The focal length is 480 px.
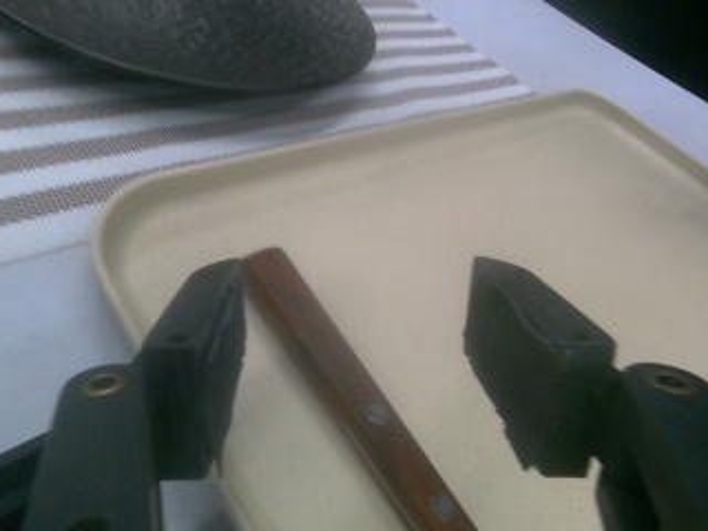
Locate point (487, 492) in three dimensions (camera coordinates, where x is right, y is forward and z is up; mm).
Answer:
(38, 140, -65)

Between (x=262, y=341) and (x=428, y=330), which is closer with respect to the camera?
(x=262, y=341)

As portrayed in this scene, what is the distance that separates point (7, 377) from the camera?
11.2cm

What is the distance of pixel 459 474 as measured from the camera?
5.51 inches

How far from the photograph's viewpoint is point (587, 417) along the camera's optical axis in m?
0.073

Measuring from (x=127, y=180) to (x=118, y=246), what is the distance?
0.038 m

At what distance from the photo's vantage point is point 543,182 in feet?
0.897

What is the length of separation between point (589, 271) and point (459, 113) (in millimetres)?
105

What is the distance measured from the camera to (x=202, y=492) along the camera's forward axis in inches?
4.45

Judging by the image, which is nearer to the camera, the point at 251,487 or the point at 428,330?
the point at 251,487

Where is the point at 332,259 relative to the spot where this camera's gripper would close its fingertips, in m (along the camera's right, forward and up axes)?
(-0.007, 0.063, 0.010)

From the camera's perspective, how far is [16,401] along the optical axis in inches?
4.31

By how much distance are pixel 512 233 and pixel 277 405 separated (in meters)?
0.147

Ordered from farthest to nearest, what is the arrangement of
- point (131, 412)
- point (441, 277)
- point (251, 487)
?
1. point (441, 277)
2. point (251, 487)
3. point (131, 412)

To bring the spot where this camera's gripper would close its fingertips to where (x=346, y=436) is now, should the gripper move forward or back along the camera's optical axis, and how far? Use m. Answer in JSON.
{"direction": "forward", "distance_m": 0.021}

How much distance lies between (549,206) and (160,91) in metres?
0.201

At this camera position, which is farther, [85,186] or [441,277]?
[441,277]

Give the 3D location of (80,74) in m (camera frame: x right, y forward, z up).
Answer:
(-0.118, 0.196, 0.083)

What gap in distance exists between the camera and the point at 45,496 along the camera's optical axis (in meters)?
0.046

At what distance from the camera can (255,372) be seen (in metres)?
0.136

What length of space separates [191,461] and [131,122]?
0.161 metres

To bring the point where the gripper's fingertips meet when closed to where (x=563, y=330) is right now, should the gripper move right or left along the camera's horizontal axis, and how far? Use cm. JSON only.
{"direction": "right", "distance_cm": 3.3}

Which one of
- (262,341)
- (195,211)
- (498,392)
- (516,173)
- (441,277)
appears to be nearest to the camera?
(498,392)

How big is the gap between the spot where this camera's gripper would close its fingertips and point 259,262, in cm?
4.8

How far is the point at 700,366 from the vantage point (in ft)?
0.708

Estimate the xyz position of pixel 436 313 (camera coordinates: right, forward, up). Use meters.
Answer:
(0.030, 0.179, -0.017)

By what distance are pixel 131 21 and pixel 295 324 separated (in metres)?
0.185
